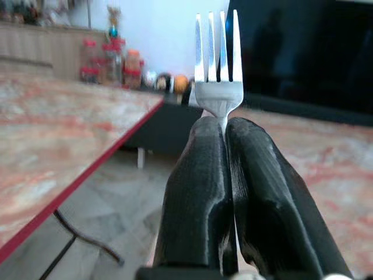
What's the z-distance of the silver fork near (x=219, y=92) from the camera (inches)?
4.4in or so.
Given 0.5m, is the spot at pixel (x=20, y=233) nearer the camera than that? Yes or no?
yes
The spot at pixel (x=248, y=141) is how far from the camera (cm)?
It's 7.2cm away.
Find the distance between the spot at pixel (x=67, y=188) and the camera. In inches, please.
It's roughly 13.9in from the lens.
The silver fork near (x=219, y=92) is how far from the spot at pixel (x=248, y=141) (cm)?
4.6cm or so.
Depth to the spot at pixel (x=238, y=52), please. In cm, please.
Depth: 11.4cm.
